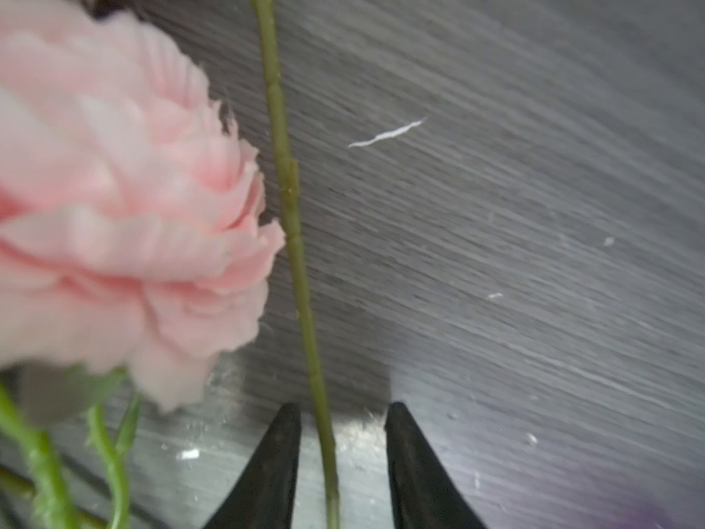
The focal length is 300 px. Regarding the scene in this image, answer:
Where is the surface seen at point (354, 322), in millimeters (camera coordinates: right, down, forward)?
(1, 18, 98)

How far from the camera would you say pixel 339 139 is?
8.8 centimetres

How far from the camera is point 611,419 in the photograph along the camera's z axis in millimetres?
116

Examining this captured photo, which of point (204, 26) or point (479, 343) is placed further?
point (479, 343)

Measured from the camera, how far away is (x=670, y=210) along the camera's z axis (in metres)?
0.105

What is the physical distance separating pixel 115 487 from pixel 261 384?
0.176ft

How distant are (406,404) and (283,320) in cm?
5.1

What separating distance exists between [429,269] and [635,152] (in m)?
0.077

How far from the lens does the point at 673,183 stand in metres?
0.104

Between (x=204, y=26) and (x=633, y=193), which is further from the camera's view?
(x=633, y=193)

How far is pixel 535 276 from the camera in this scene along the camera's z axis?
0.339 ft

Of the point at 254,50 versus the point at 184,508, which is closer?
the point at 254,50

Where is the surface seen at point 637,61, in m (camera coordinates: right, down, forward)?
(0.091, -0.061, 0.096)

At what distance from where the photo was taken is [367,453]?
0.350ft

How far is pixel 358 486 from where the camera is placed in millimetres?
109

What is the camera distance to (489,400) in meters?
0.109

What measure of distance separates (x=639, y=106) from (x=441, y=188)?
0.229ft
